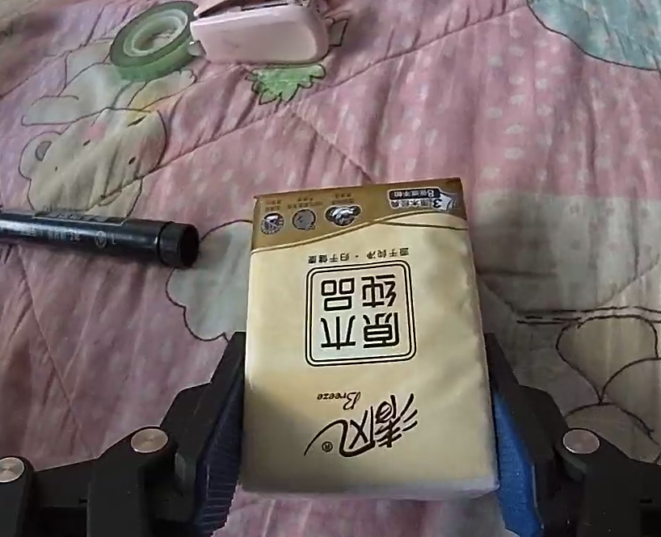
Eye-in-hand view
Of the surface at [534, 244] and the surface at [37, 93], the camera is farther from the surface at [37, 93].
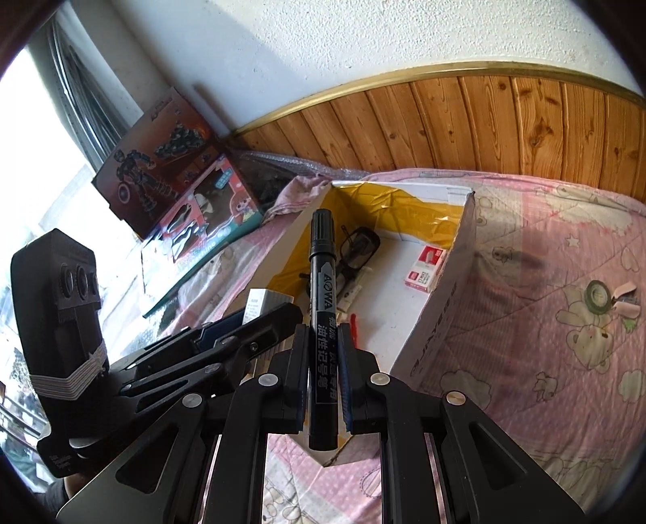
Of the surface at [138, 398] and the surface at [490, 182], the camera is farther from the surface at [490, 182].
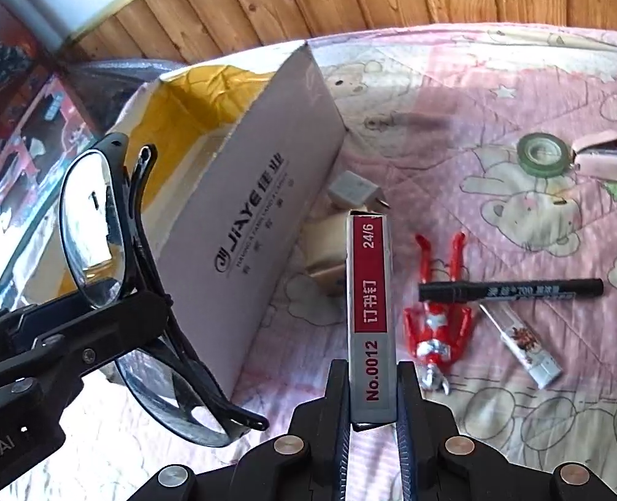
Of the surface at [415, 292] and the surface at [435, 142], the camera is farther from the surface at [435, 142].
